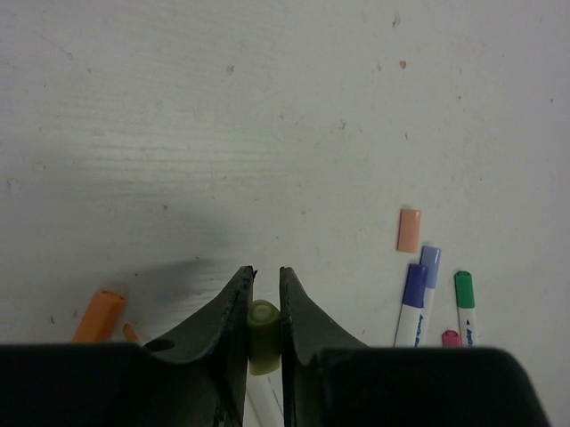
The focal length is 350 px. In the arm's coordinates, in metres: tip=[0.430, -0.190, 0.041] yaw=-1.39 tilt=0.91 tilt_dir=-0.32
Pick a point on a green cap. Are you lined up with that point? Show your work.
Green cap: pixel (464, 284)
Going straight down, the gripper lands at: (238, 259)
Offset right in the picture ≈ 0.204 m
Offset up in the picture ≈ -0.041 m
Picture right, in the arm's axes = (cos(yaw), sin(yaw)) = (cos(-1.39), sin(-1.39)) = (0.180, -0.984)
Picture up, in the arm's axes = (-sin(yaw), cos(yaw)) = (0.984, 0.180)
Move = offset right * picture right + offset up * picture up = 0.204 * (0.180, -0.984) + (-0.041) * (0.984, 0.180) = (-0.004, -0.208) m
New position = tip + move = (0.430, -0.190) + (-0.004, -0.208) = (0.426, -0.398) m
Length of the move = sqrt((-0.004)^2 + (-0.208)^2) = 0.208 m
Lined up (within 0.02 m)? 0.208 >= 0.02, so no
